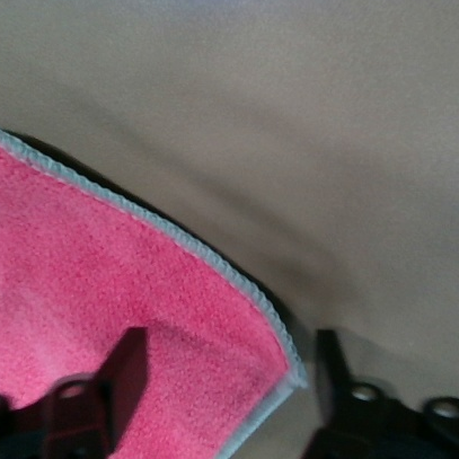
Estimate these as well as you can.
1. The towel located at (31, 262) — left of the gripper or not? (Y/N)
Y.
